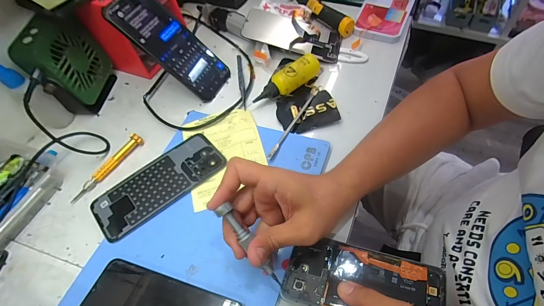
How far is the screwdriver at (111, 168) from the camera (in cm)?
38.6
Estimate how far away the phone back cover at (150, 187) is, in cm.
37.2
